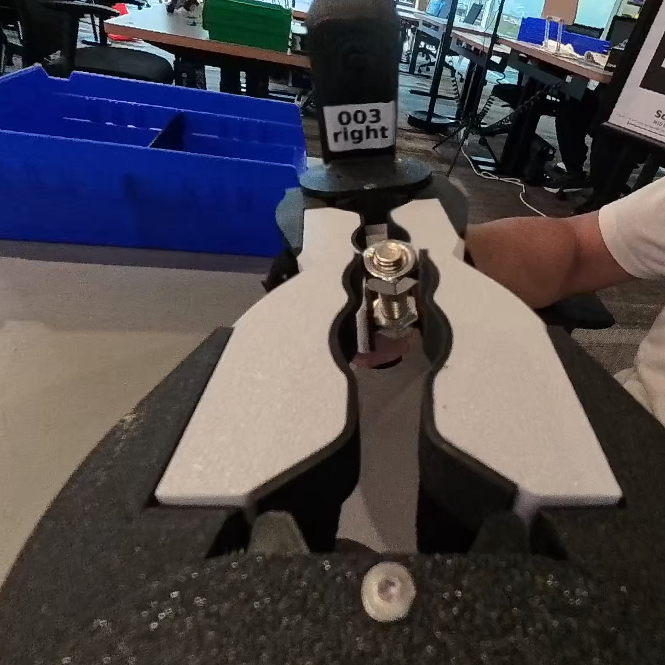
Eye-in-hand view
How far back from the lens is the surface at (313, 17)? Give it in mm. approx. 189 millimeters
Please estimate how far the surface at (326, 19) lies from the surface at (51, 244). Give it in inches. approx. 13.7 inches
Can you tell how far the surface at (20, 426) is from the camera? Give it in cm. approx. 29.0 centimeters
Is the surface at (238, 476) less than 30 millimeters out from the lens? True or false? false
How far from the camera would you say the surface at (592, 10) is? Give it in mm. approx. 3821 millimeters
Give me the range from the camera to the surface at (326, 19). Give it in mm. approx. 188 millimeters
